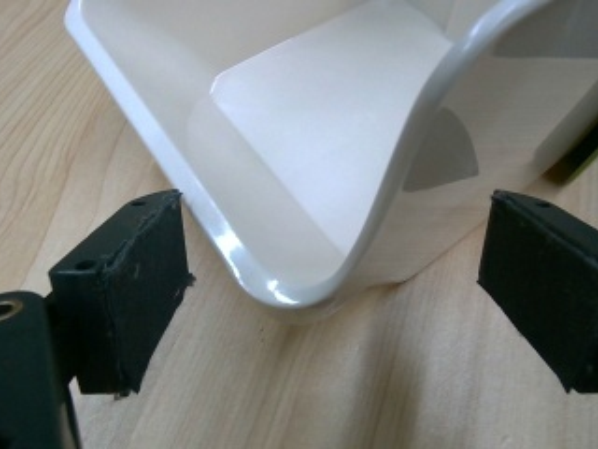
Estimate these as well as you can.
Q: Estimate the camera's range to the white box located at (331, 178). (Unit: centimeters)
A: 16.9 centimeters.
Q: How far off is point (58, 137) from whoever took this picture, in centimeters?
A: 18.3 centimeters.
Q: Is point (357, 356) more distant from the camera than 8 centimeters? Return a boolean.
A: True
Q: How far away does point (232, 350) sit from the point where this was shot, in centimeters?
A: 13.5 centimeters.
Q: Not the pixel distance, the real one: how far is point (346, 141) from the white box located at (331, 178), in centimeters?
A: 2.1 centimeters.
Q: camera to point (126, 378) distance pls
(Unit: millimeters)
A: 76 millimeters.
